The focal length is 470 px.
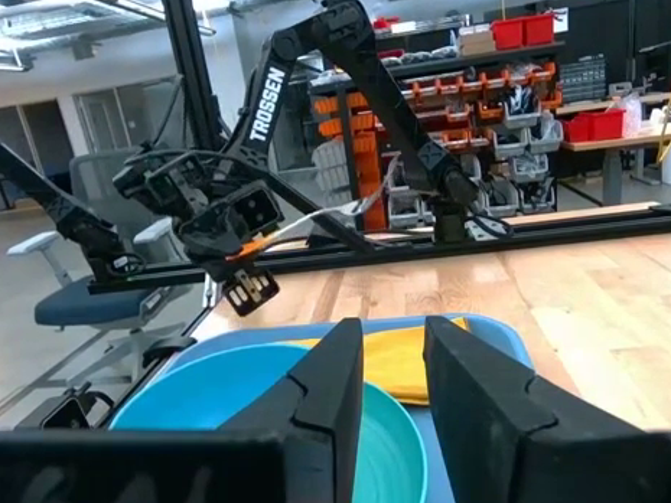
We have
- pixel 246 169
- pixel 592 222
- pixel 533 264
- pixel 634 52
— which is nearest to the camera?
pixel 246 169

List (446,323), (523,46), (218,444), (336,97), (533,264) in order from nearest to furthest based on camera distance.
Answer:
(218,444)
(446,323)
(533,264)
(523,46)
(336,97)

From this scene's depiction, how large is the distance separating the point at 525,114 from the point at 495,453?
231.0 centimetres

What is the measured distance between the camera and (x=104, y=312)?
1750 millimetres

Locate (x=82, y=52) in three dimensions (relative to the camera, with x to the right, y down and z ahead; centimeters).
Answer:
(-262.5, -207.3, 489.7)

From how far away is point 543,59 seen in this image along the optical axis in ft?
6.872

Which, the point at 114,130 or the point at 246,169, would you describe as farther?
the point at 114,130

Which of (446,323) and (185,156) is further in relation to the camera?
(185,156)

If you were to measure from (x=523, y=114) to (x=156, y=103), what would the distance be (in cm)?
412.1

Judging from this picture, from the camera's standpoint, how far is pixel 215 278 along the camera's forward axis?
19.77 inches

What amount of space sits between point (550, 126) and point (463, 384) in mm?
2344

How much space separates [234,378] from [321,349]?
313 mm

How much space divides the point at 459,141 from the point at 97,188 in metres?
1.688

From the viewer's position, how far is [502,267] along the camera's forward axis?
650 millimetres

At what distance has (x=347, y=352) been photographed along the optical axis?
0.084 m

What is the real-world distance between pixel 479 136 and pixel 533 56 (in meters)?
0.409

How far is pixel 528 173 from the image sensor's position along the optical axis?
7.198 ft

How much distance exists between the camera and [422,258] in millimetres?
735

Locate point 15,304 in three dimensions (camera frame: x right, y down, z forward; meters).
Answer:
(-2.279, 0.380, 3.347)

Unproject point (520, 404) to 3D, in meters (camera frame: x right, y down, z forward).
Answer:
(0.026, 0.021, 0.064)

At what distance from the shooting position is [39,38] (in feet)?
15.767

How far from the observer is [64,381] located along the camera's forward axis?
7.255ft

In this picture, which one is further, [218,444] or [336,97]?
[336,97]
